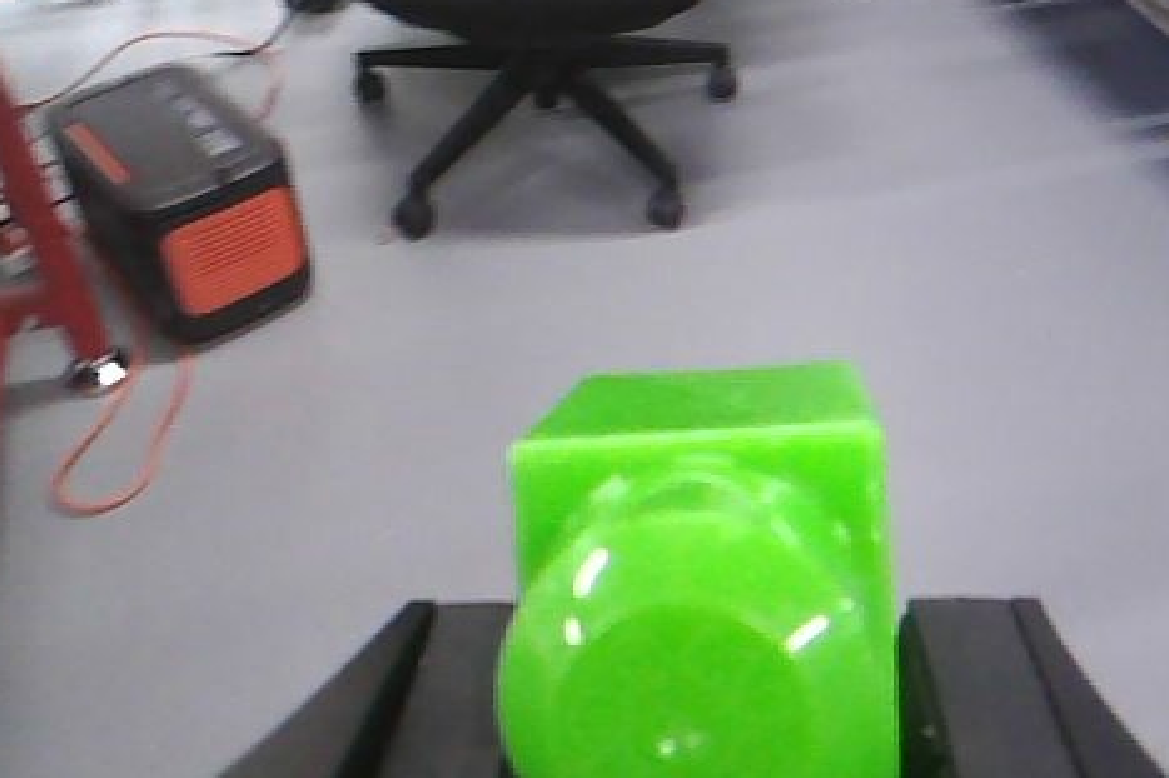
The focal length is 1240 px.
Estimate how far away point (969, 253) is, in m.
1.848
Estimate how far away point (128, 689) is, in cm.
128.7
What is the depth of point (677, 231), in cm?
186.1
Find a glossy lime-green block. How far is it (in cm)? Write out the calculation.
Position in the image: (699, 679)
Edges: (498, 681), (894, 673)
Size in the image = sqrt((894 - 498)^2 + (681 - 673)^2) = 396 px
Actual size ≈ 3.0 cm
Distance = focal length * actual size / size in the image = 1240 * 3.0 / 396 = 9.4 cm
